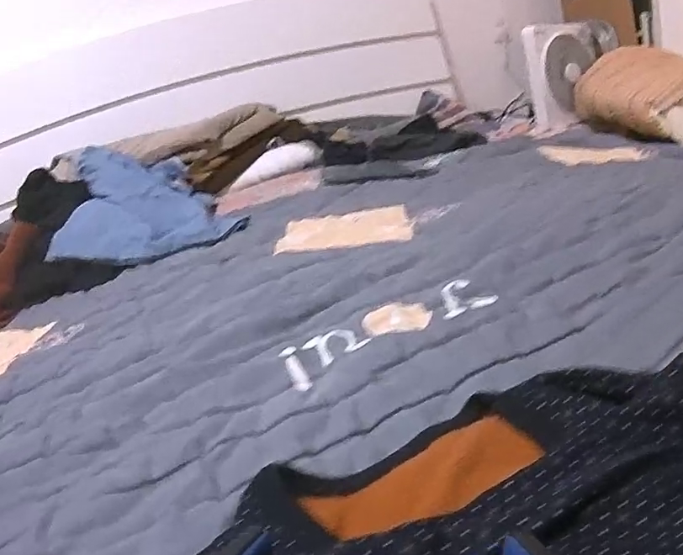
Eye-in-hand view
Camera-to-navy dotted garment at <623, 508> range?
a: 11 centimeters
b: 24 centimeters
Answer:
b
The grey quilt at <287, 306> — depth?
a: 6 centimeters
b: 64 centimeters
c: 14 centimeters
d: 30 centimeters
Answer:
b
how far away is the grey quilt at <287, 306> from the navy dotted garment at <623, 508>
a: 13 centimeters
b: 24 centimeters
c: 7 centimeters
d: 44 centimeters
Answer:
d
